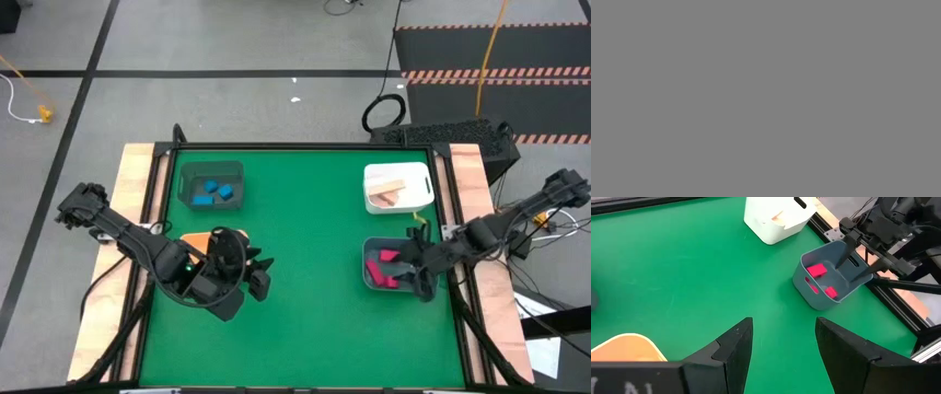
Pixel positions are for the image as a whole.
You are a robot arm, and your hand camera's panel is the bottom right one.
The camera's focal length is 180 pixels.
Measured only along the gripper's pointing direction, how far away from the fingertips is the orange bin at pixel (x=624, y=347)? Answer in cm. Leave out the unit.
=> 10.7
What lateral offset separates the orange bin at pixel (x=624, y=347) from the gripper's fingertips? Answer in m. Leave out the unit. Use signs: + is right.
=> -0.209
